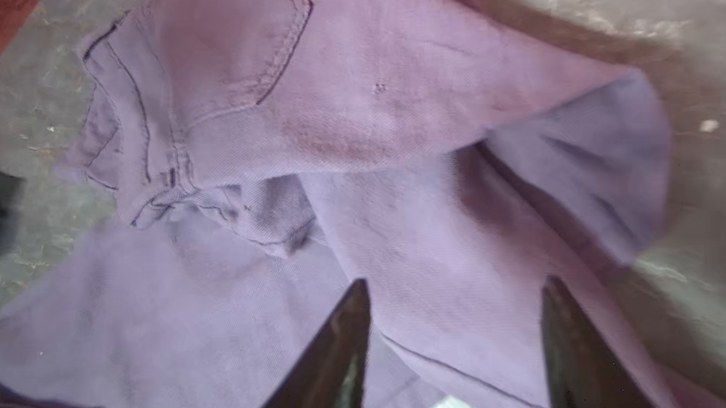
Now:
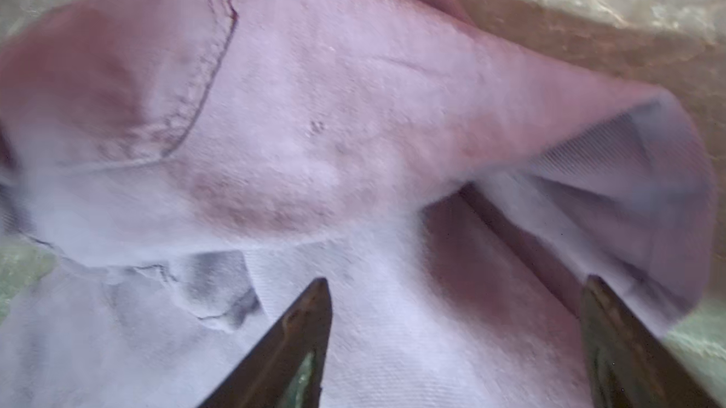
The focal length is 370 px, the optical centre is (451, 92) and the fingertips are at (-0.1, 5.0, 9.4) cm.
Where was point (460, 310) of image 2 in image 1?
[483, 226]
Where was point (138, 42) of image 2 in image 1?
[227, 21]
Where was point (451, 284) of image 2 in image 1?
[476, 208]
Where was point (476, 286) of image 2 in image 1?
[494, 212]
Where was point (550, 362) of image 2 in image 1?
[549, 264]
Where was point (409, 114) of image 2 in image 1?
[450, 82]
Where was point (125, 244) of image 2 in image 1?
[236, 168]
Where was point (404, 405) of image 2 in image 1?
[435, 299]
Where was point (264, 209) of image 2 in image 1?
[339, 144]
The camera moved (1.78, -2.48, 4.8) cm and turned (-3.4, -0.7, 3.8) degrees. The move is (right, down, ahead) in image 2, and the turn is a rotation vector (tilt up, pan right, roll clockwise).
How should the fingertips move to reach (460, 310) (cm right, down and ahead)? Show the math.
In image 1: (483, 226)
Lens distortion: small
Corrected for the turn = (483, 226) rotated by (3.4, 0.7, -3.8) degrees = (495, 199)
Disparity in y = 199 - 310 = -111 px
Pixels from centre = 199 - 92 = 107 px
Depth = (focal length × move down - pixels from centre × move ahead) / disparity = (370 × (-2.48) - 107 × 4.8) / (-111) = (-917.6 - 513.6) / (-111) = -1431.2 / (-111) = 12.9 cm
Right of the camera ≈ 0.3 cm
Down from the camera ≈ 7.1 cm
From the fingertips = (right, down, depth) - fingertips = (0.3, 7.1, 12.9) - (-0.1, 5.0, 9.4) = (0.4, 2.1, 3.5) cm
Between the fingers? no
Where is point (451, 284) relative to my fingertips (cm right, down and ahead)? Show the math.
In image 1: (476, 208)
Lens distortion: small
Corrected for the turn = (476, 208) rotated by (3.4, 0.7, -3.8) degrees = (487, 182)
Disparity in y = 182 - 284 = -102 px
Pixels from centre = 182 - 92 = 90 px
Depth = (focal length × move down - pixels from centre × move ahead) / disparity = (370 × (-2.48) - 90 × 4.8) / (-102) = (-917.6 - 432) / (-102) = -1349.6 / (-102) = 13.2 cm
Right of the camera ≈ 0.0 cm
Down from the camera ≈ 6.4 cm
From the fingertips = (right, down, depth) - fingertips = (0.0, 6.4, 13.2) - (-0.1, 5.0, 9.4) = (0.1, 1.4, 3.8) cm
Between the fingers? no
